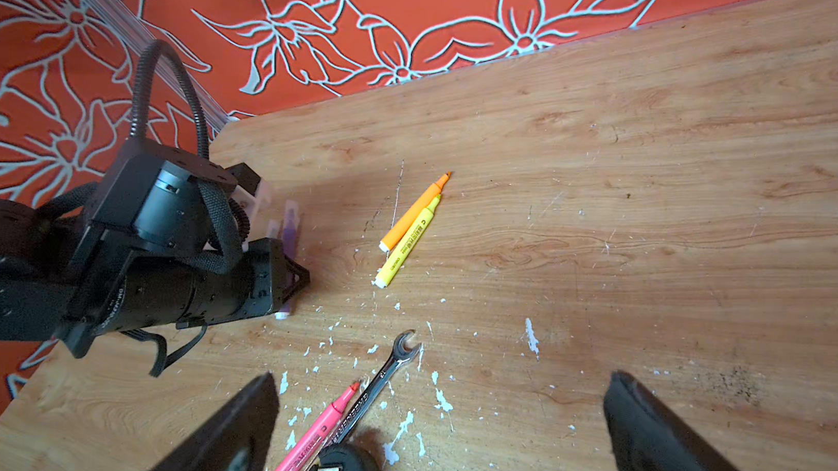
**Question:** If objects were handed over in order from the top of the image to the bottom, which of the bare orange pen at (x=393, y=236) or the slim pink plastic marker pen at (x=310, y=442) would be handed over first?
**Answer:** the bare orange pen

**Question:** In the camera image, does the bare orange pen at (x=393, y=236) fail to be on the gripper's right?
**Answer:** yes

